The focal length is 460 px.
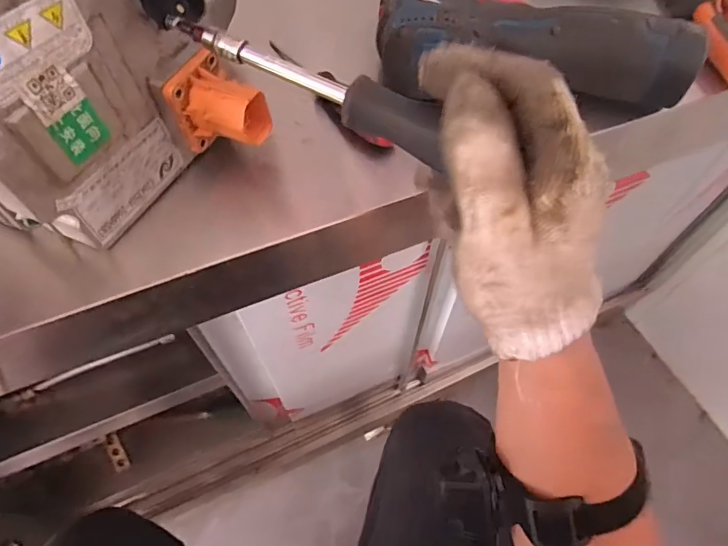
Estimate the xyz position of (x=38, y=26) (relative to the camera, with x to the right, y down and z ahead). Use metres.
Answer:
(-0.122, -0.093, 0.177)

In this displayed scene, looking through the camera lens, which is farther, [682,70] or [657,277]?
[657,277]

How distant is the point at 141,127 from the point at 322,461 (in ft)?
2.580

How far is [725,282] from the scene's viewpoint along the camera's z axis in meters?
1.283

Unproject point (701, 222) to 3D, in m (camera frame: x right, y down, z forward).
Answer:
(0.535, -0.080, 0.694)

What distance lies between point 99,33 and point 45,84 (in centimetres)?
3.4

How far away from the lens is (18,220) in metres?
0.218

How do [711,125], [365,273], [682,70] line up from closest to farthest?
1. [682,70]
2. [365,273]
3. [711,125]

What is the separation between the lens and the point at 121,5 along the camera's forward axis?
20.4 cm

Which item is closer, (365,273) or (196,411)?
(365,273)

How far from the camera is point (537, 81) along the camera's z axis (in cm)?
17.7

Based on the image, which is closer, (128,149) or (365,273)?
(128,149)

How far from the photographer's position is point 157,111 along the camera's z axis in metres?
0.241

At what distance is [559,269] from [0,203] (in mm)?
240

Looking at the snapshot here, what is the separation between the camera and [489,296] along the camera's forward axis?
0.196 m

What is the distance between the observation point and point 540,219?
0.182 m

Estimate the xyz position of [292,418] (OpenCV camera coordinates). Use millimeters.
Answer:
(-103, 212, 696)

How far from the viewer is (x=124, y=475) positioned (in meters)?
0.691

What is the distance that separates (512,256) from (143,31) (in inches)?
7.81

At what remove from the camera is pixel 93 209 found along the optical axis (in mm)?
230

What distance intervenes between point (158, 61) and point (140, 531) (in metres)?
0.548

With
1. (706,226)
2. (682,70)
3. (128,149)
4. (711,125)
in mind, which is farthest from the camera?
(706,226)

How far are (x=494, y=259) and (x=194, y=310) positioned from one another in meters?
0.180
